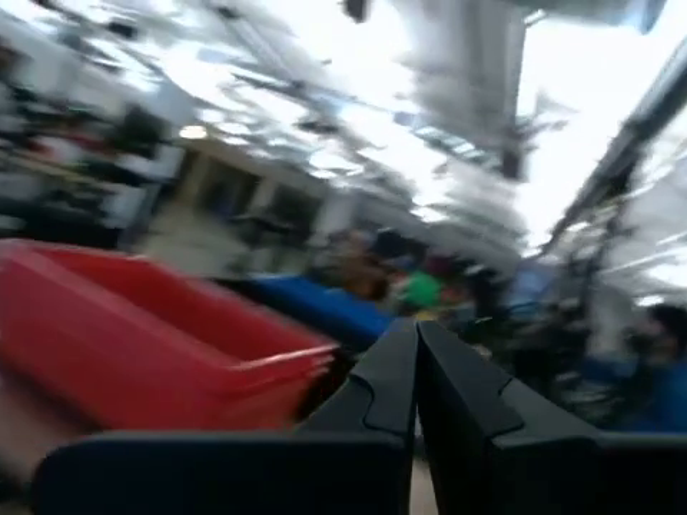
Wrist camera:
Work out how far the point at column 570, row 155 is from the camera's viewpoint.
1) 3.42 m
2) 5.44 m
1
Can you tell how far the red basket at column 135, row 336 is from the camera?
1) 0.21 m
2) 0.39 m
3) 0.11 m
1
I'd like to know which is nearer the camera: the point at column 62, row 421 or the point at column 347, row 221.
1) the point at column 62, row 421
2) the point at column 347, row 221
1
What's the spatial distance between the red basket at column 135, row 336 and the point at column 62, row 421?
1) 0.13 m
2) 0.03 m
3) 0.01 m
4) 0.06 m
4
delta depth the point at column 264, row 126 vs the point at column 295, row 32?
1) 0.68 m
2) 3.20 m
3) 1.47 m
1
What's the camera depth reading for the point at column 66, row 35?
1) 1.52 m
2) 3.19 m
2
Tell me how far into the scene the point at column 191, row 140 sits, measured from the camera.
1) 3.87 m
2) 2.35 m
1
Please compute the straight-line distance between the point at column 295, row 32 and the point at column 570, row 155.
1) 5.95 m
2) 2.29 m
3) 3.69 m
2
